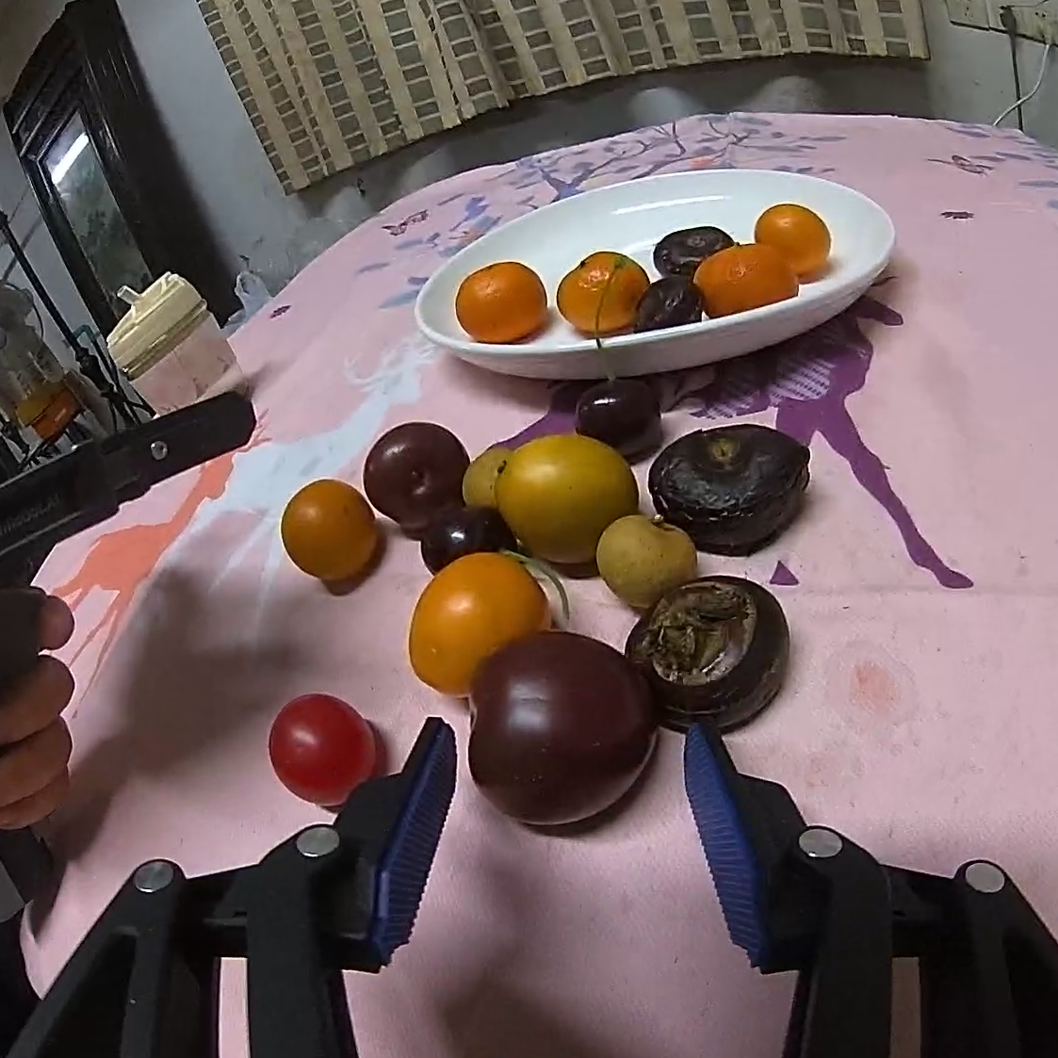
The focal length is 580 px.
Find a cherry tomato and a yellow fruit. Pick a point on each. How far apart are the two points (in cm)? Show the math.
Cherry tomato: at (319, 736), depth ~ 13.6 cm
Yellow fruit: at (560, 490), depth ~ 15.4 cm
Gap in the image plane ~ 8.9 cm
Depth gap = 15.4 - 13.6 = 1.8 cm
Distance = sqrt(gap in the image plane**2 + depth gap**2) = sqrt(8.9**2 + 1.8**2) = 9.1 cm
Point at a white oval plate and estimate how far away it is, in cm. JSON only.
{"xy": [627, 218], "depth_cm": 33.8}
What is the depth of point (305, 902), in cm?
6.1
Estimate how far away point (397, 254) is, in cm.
49.2
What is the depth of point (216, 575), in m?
0.239
